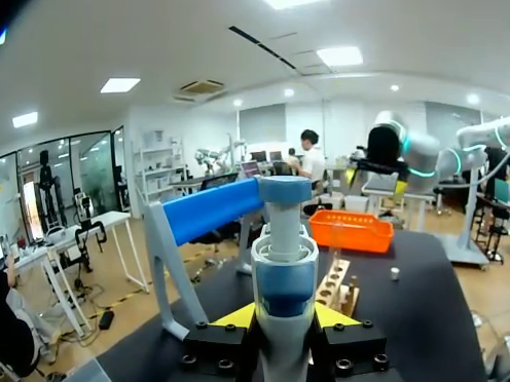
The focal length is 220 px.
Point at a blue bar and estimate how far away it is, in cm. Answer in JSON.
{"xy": [195, 215], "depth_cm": 33.1}
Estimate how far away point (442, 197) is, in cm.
409.8
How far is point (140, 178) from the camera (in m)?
3.993
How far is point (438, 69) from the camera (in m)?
2.189
